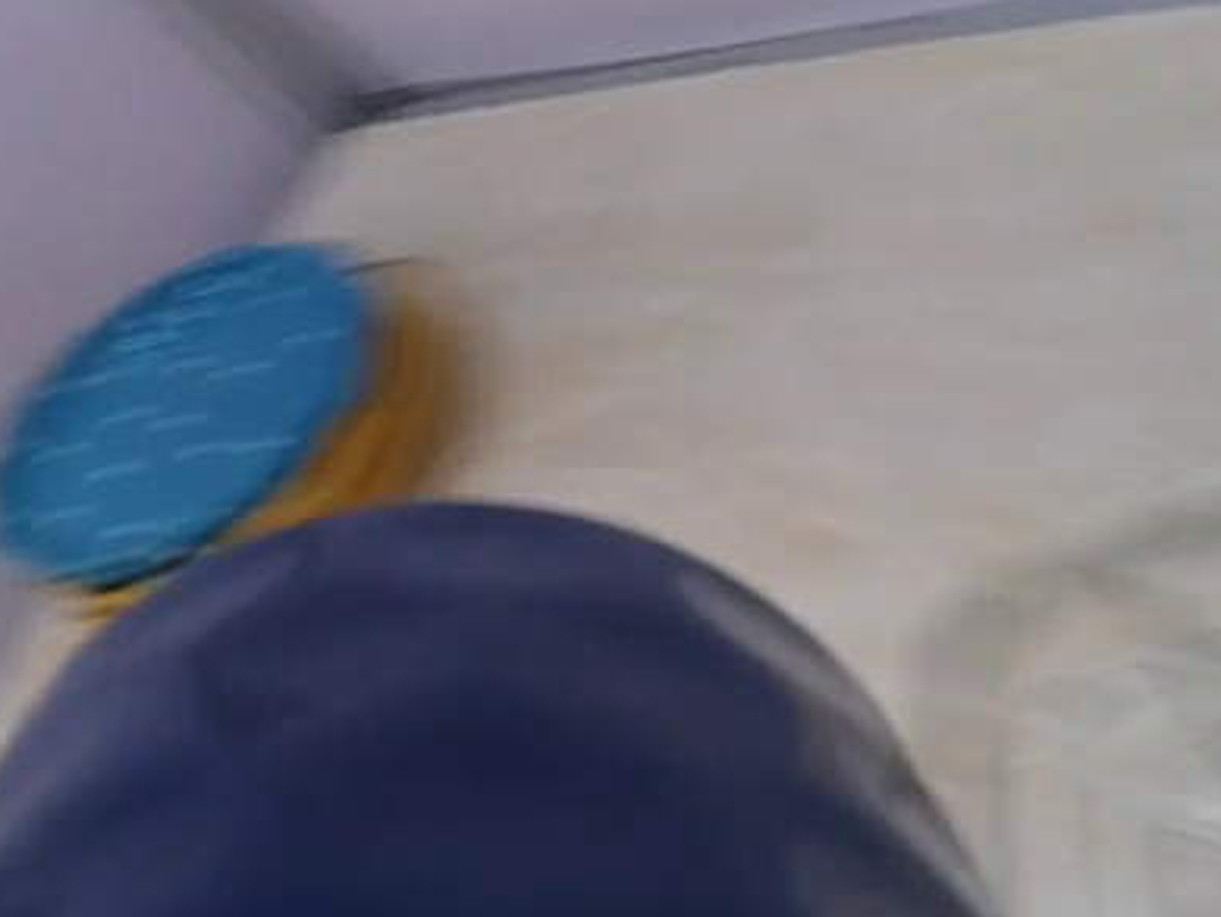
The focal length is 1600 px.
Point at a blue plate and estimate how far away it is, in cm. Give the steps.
Position in the image: (171, 419)
Endpoints: (6, 552), (349, 277)
Size in the image = √((349 - 6)² + (552 - 277)²) = 440 px
Physical size ≈ 18.7 cm
Distance from the camera = focal length · physical size / size in the image = 1600 · 18.7 / 440 = 68.0 cm
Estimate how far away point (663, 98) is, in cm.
71.1
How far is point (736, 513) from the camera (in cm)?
51.4
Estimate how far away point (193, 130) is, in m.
0.930
